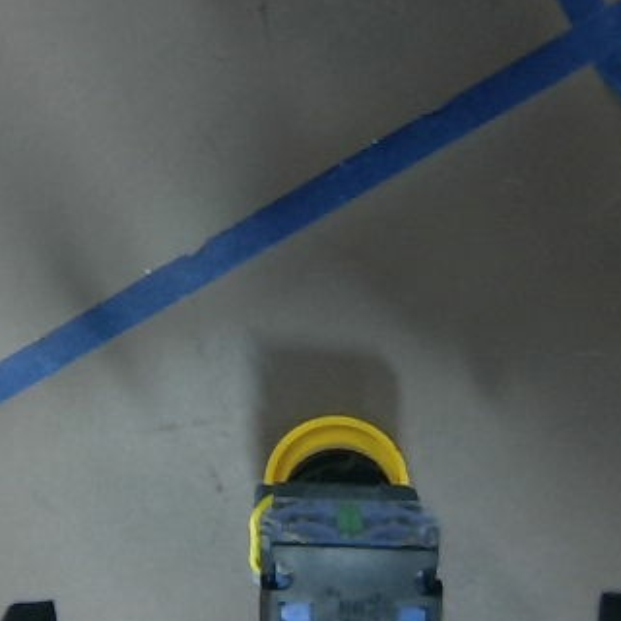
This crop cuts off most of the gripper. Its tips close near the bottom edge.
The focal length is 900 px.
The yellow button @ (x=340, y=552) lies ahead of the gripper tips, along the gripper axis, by 0.017 metres.
